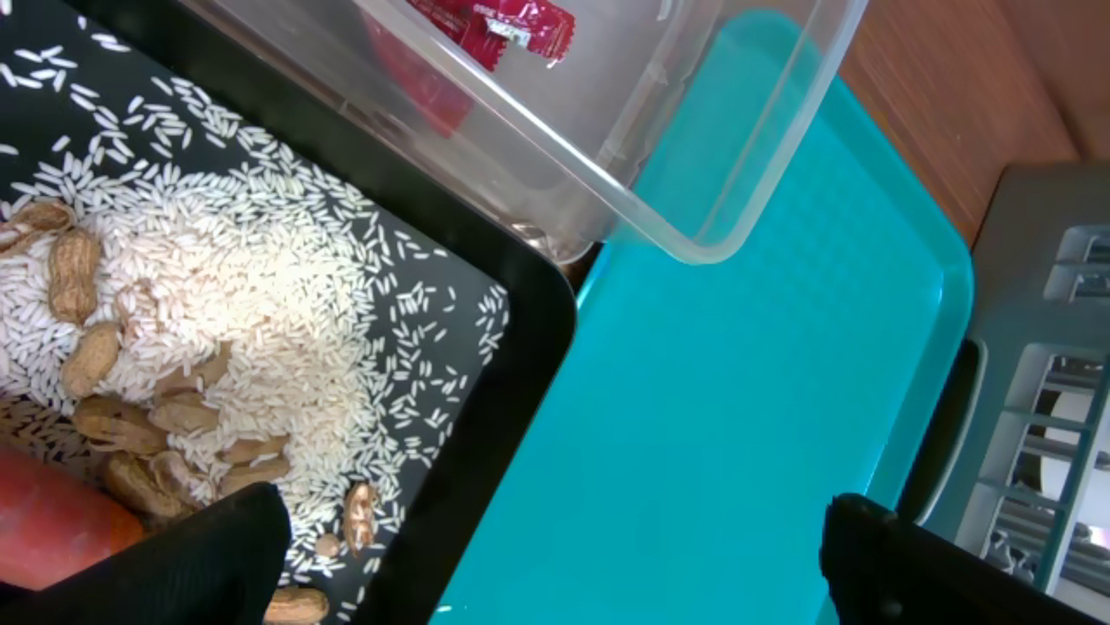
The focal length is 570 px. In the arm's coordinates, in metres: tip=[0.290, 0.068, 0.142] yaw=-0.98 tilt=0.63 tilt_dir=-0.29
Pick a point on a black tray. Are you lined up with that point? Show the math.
Black tray: pixel (160, 26)
Going straight down, the gripper lands at: (373, 373)
Error right in the picture ≈ -0.064 m
Error up in the picture ≈ 0.114 m
Picture right, in the arm's axes = (cos(yaw), sin(yaw)) = (cos(-0.98), sin(-0.98)) = (0.557, -0.830)
Picture up, in the arm's axes = (-sin(yaw), cos(yaw)) = (0.830, 0.557)
Move = error right × picture right + error up × picture up = -0.064 × (0.557, -0.830) + 0.114 × (0.830, 0.557) = (0.059, 0.117) m
Target = tip + move = (0.290, 0.068) + (0.059, 0.117) = (0.349, 0.185) m
Length of the move = √(0.059² + 0.117²) = 0.131 m
Lined up (within 0.02 m)? 0.131 ≥ 0.02, so no
